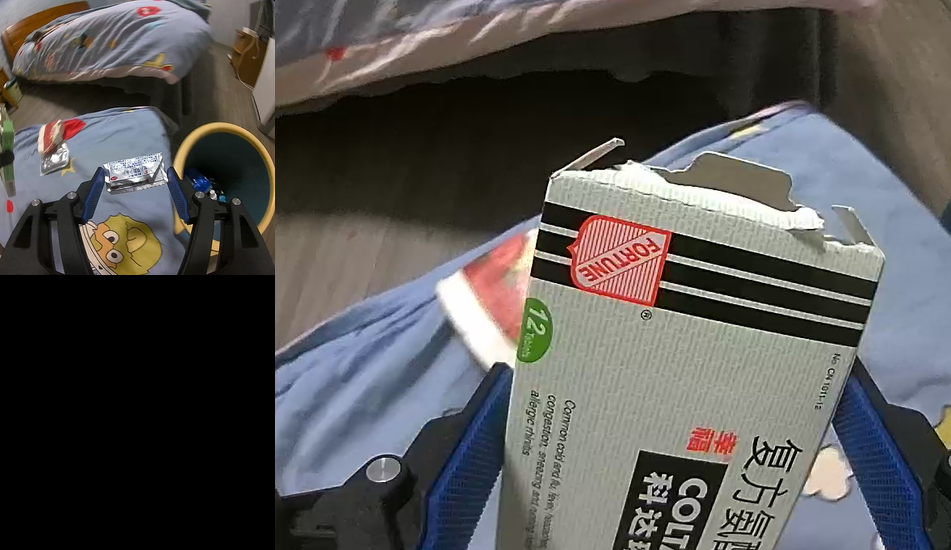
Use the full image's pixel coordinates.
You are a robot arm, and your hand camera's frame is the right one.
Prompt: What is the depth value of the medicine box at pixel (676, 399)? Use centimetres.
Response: 9.4 centimetres

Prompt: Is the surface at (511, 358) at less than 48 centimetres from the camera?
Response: yes

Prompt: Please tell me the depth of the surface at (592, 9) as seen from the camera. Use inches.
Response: 14.9 inches

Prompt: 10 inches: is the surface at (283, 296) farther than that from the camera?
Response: yes

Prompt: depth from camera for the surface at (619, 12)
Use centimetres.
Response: 37.4 centimetres

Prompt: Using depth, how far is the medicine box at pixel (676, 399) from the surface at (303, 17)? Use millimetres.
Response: 618 millimetres

